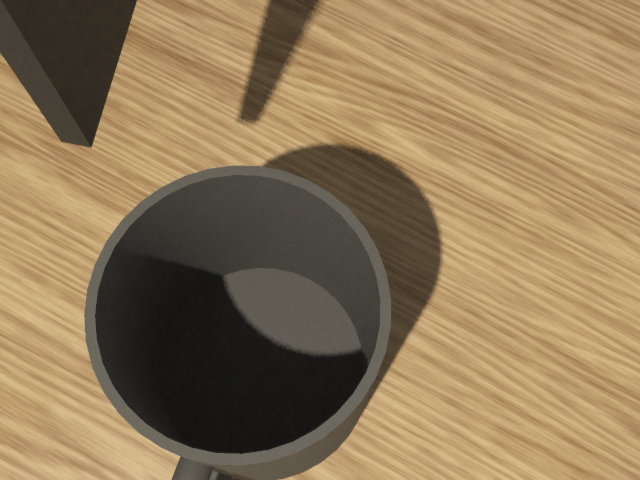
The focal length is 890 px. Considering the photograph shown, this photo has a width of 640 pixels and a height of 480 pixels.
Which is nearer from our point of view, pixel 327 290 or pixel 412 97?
pixel 327 290

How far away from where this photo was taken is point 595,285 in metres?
0.355

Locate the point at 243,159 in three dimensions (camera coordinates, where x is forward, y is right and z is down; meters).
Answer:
(0.371, -0.032, -0.034)

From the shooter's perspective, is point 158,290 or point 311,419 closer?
point 158,290

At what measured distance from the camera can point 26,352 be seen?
34.7 cm

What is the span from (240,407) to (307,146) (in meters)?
0.112

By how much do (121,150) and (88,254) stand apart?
0.047 metres

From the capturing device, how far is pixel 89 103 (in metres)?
0.218

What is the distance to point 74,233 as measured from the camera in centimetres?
36.1

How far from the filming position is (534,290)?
354 millimetres

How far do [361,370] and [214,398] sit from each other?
0.057 metres

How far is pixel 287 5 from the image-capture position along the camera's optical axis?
0.393m

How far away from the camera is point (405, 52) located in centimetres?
38.6

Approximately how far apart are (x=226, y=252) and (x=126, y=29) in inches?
4.34

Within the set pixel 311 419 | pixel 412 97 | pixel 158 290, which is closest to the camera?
pixel 158 290

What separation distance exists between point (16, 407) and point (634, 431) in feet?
0.775

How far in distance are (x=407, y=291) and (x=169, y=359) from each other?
0.097 meters

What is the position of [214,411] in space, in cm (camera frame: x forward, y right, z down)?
(33.6, -4.0, 6.5)

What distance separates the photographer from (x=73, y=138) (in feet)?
0.730

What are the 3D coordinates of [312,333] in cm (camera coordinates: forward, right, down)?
(34.5, -0.3, 3.6)

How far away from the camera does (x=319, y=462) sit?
32.7 centimetres

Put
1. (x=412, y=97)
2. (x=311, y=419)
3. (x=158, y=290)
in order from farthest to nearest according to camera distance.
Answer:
(x=412, y=97), (x=311, y=419), (x=158, y=290)

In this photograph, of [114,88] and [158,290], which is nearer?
[158,290]
